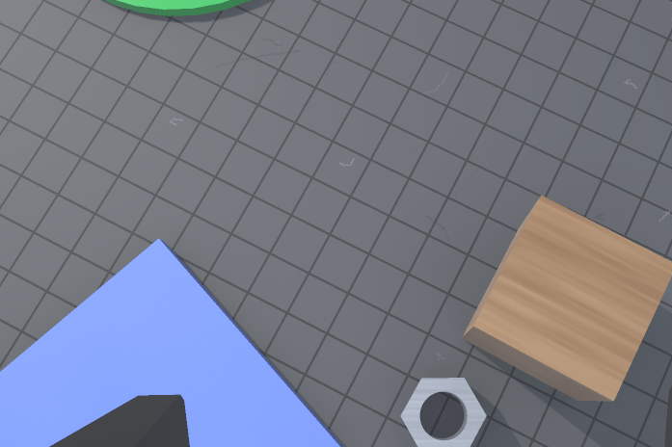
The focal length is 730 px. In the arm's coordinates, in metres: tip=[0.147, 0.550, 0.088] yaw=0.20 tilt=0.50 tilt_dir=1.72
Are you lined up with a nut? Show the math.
Nut: pixel (467, 428)
Where the gripper would land: (419, 419)
Gap right in the image ≈ 0.013 m
Gap up in the image ≈ -0.003 m
Image right, in the arm's axes = (cos(yaw), sin(yaw)) = (cos(0.20), sin(0.20)) = (0.980, 0.199)
Image up, in the arm's axes = (-sin(yaw), cos(yaw)) = (-0.199, 0.980)
Move = gap right × image right + gap up × image up = 0.013 × (0.980, 0.199) + (-0.003) × (-0.199, 0.980) = (0.013, 0.000) m
Target = tip + move = (0.147, 0.550) + (0.013, 0.000) = (0.160, 0.550) m
Length of the move = √(0.013² + 0.000²) = 0.013 m
Lined up (within 0.02 m)? 0.013 < 0.02, so yes
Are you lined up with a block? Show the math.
Block: pixel (570, 302)
Where the gripper would land: (419, 419)
Gap right in the image ≈ 0.035 m
Gap up in the image ≈ 0.027 m
Image right, in the arm's axes = (cos(yaw), sin(yaw)) = (cos(0.20), sin(0.20)) = (0.980, 0.199)
Image up, in the arm's axes = (-sin(yaw), cos(yaw)) = (-0.199, 0.980)
Move = gap right × image right + gap up × image up = 0.035 × (0.980, 0.199) + 0.027 × (-0.199, 0.980) = (0.029, 0.033) m
Target = tip + move = (0.147, 0.550) + (0.029, 0.033) = (0.176, 0.583) m
Length of the move = √(0.029² + 0.033²) = 0.044 m
Lined up (within 0.02 m)? 0.044 ≥ 0.02, so no
